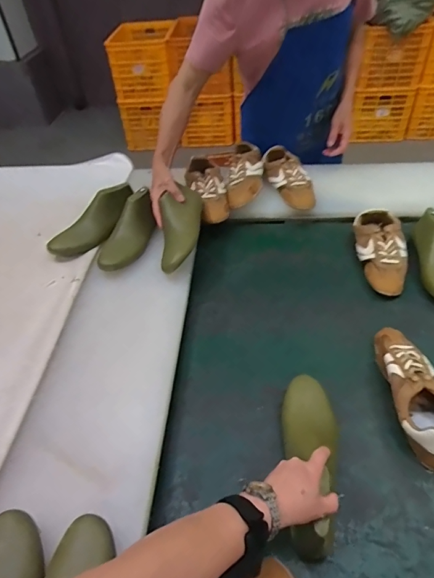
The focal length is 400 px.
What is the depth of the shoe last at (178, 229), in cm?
91.5
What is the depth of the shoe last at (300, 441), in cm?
60.1
